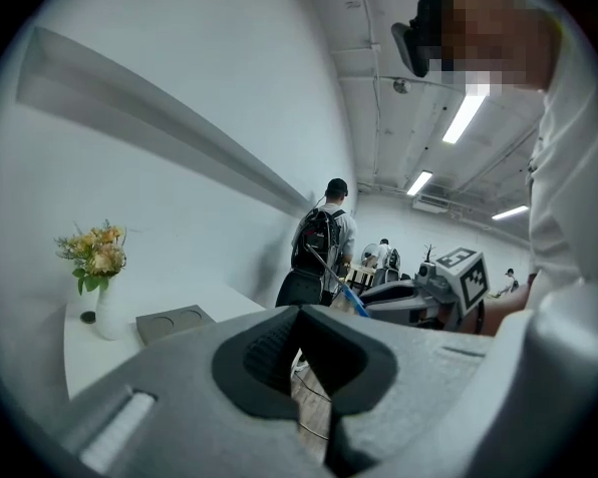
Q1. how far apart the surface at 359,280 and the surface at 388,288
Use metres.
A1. Looks like 3.610 m.

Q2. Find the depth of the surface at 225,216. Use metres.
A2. Close to 0.779 m.

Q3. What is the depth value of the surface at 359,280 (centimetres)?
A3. Approximately 345.0 cm.

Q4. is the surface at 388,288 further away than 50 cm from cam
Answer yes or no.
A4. no

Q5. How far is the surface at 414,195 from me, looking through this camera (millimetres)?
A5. Maybe 3806 mm.

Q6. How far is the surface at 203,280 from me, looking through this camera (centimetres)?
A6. It's about 73.4 cm away.

